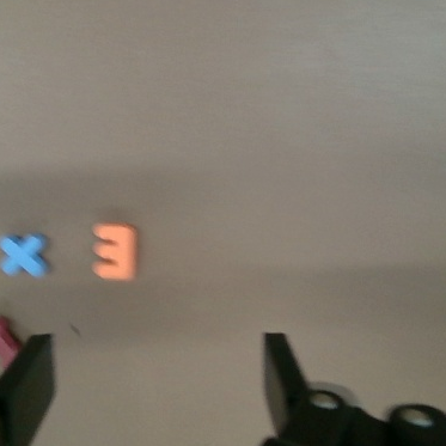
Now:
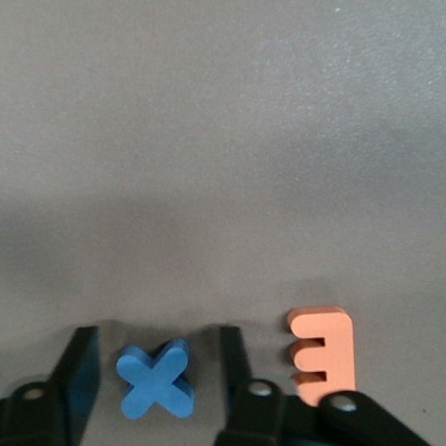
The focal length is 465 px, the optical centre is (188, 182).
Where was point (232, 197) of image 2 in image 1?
[72, 155]
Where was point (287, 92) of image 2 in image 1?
[107, 98]
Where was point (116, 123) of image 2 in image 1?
[10, 106]
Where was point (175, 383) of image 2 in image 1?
[33, 257]
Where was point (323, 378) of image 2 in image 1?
[115, 264]
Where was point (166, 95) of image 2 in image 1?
[39, 93]
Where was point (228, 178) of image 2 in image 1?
[71, 144]
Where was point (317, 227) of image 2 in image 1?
[119, 178]
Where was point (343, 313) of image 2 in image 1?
[130, 228]
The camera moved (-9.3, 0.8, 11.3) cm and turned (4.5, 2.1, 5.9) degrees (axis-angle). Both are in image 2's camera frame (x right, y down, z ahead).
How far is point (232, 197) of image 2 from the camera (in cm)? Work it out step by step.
In image 1: (72, 155)
Lens distortion: small
Without the rotation = (72, 155) rotated by (-4.5, -2.1, -5.9) degrees = (53, 204)
Shift in x = 53 − 232 = -179 px
Pixels from centre = 53 − 188 = -135 px
Depth = (focal length × move right − pixels from centre × move ahead) ÷ shift = (465 × (-9.3) − (-135) × 11.3) ÷ (-179) = (-4324.5 − (-1525.5)) ÷ (-179) = -2799 ÷ (-179) = 15.6 cm
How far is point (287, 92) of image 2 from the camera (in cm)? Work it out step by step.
In image 1: (107, 98)
Lens distortion: small
Without the rotation = (107, 98) rotated by (-4.5, -2.1, -5.9) degrees = (84, 144)
Shift in x = 84 − 287 = -203 px
Pixels from centre = 84 − 188 = -104 px
Depth = (focal length × move right − pixels from centre × move ahead) ÷ shift = (465 × (-9.3) − (-104) × 11.3) ÷ (-203) = (-4324.5 − (-1175.2)) ÷ (-203) = -3149.3 ÷ (-203) = 15.5 cm
